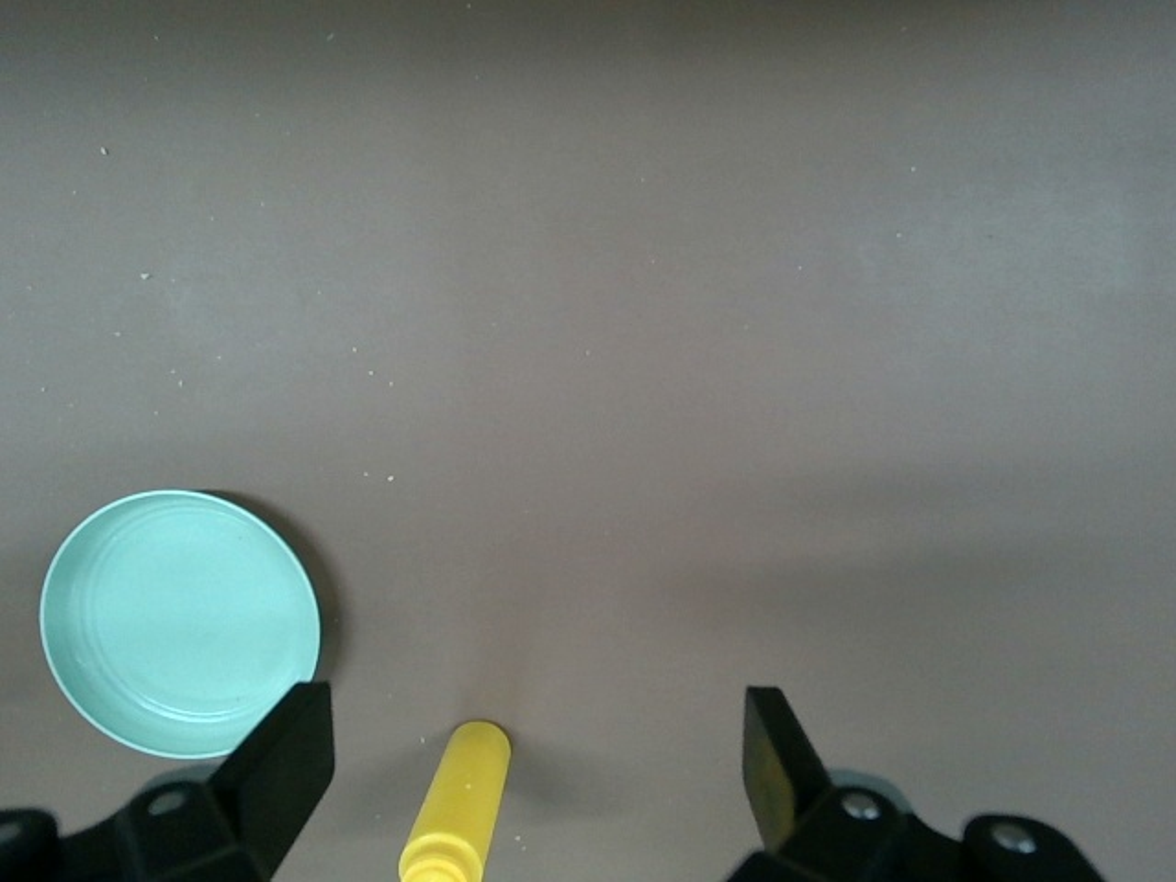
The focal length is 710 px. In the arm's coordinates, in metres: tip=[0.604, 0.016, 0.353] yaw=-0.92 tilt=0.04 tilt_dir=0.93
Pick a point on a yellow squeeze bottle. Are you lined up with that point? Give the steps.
Yellow squeeze bottle: pixel (447, 849)
Going straight down, the gripper lands at: (578, 487)
Error right in the picture ≈ -0.074 m
Error up in the picture ≈ -0.186 m
Picture right, in the arm's axes = (cos(yaw), sin(yaw)) = (cos(-0.92), sin(-0.92)) = (0.606, -0.796)
Picture up, in the arm's axes = (-sin(yaw), cos(yaw)) = (0.796, 0.606)
Move = error right * picture right + error up * picture up = -0.074 * (0.606, -0.796) + (-0.186) * (0.796, 0.606) = (-0.193, -0.054) m
Goal = tip + move = (0.604, 0.016) + (-0.193, -0.054) = (0.411, -0.038) m
Length of the move = sqrt((-0.193)^2 + (-0.054)^2) = 0.200 m
Lined up (within 0.02 m)? 0.200 >= 0.02, so no
